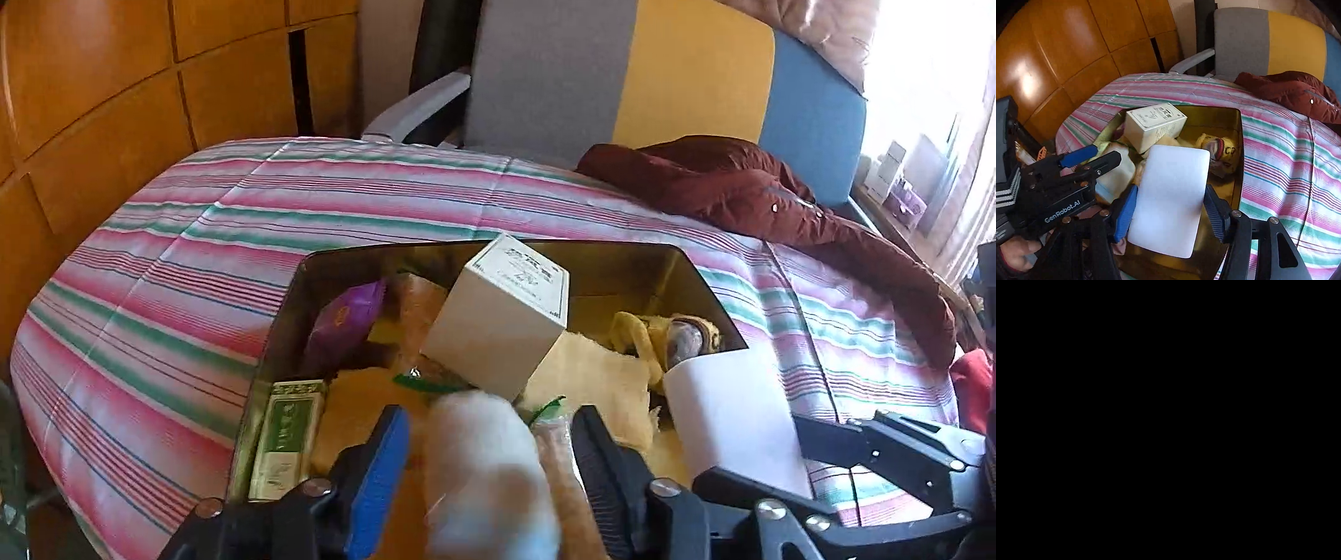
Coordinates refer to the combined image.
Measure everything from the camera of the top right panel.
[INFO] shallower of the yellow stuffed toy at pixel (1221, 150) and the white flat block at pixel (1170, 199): The white flat block.
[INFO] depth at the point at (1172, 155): 0.12 meters.
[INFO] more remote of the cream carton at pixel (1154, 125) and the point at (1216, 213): The cream carton at pixel (1154, 125).
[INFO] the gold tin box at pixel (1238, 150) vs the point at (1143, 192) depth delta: 0.06 meters.
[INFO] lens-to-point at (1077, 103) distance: 0.70 meters.
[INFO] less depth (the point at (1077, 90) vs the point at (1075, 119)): The point at (1075, 119).
